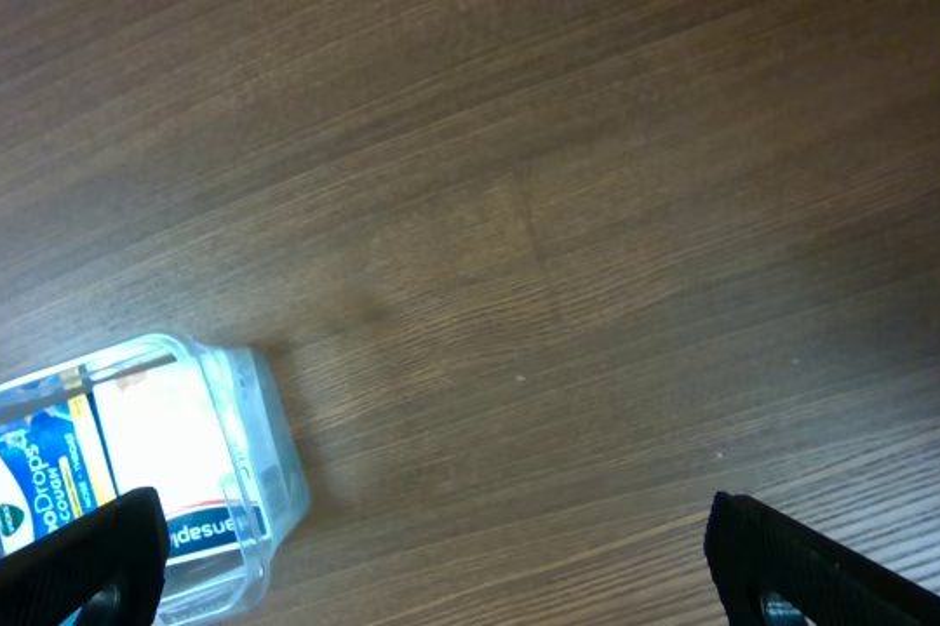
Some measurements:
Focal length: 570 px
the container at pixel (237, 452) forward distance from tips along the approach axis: 0.17m
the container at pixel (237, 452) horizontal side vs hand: left
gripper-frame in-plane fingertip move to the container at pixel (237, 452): left 0.12m and down 0.13m
